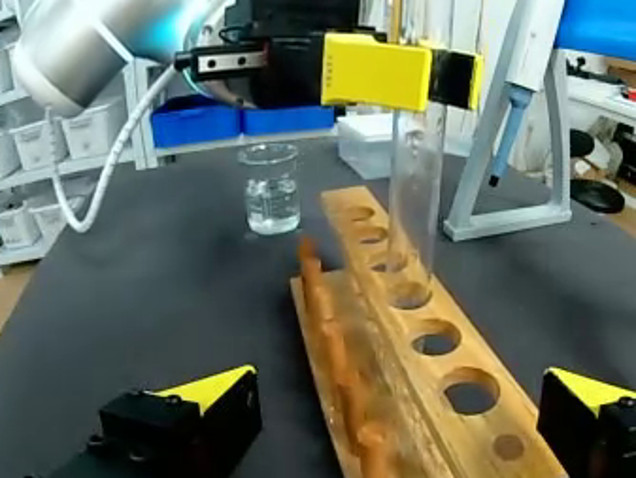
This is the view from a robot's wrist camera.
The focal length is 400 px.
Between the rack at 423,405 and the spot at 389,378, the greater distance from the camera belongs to the spot at 389,378.
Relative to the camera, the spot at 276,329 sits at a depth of 0.29 m.
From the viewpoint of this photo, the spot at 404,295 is 0.17 m away.
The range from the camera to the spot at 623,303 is 0.26 m.
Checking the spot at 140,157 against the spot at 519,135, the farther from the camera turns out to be the spot at 519,135.
